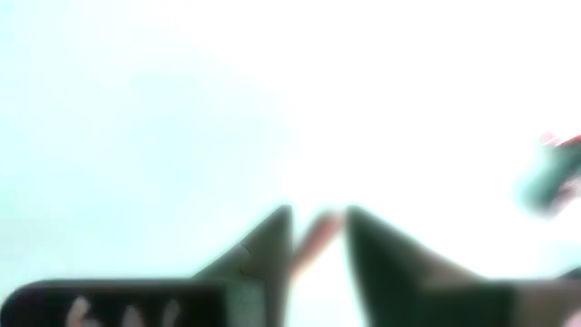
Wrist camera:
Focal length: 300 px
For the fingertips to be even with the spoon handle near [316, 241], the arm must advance 3in.
